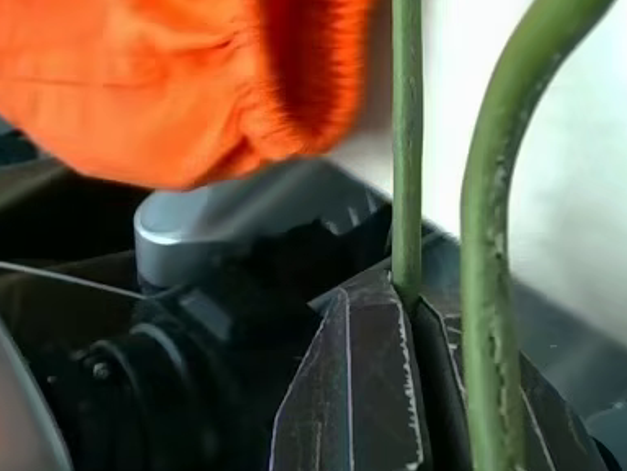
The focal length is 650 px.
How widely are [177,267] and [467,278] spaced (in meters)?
0.411

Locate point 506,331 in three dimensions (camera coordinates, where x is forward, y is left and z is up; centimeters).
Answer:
(5.9, -1.8, -0.9)

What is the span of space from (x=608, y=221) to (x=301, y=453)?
75 millimetres

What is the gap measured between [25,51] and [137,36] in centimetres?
10.0

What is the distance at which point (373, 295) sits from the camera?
7.9cm

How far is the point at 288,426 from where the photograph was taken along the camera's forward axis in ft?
0.217

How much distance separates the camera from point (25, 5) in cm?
24.9

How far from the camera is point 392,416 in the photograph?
61 mm

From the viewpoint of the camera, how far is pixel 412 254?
0.281ft

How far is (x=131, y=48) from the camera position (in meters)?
0.182

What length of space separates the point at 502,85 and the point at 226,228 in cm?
40.7

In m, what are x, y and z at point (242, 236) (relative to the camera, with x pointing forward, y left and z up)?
(0.458, 0.049, -0.001)

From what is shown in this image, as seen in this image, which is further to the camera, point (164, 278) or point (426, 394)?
point (164, 278)

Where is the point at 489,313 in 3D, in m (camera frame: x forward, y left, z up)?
(0.059, -0.017, -0.007)

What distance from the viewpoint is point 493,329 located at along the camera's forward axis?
59 millimetres

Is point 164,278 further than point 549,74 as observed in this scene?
Yes

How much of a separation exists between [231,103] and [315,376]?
0.313 feet

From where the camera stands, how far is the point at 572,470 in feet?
0.189

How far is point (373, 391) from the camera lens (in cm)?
6.4
